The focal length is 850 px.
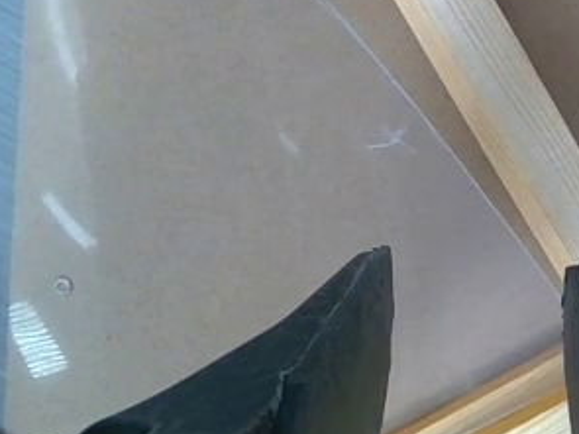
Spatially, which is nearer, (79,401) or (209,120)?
(209,120)

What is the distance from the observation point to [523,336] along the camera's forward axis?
21.8cm

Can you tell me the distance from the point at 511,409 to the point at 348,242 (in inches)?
2.38

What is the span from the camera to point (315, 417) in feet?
0.290

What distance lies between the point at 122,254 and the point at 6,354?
45 mm

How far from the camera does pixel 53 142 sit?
23.2 centimetres

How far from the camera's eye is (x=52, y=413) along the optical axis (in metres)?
0.253

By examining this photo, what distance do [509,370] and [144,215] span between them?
4.06 inches

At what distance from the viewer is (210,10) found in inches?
8.41

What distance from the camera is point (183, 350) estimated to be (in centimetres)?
23.9

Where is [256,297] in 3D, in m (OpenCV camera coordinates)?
(-0.007, 0.021, 0.231)

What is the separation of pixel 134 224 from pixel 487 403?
0.102 m

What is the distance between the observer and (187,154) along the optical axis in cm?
22.4

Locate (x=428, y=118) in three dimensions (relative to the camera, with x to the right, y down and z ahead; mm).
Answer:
(35, -24, 208)

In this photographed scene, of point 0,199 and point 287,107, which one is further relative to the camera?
point 0,199

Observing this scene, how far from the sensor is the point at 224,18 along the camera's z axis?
213 millimetres

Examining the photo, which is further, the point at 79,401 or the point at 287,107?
the point at 79,401

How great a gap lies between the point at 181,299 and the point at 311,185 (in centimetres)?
4.7

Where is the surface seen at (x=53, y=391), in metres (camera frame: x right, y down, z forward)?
(-0.061, 0.047, 0.251)

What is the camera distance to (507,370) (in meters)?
0.222

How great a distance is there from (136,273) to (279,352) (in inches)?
5.47
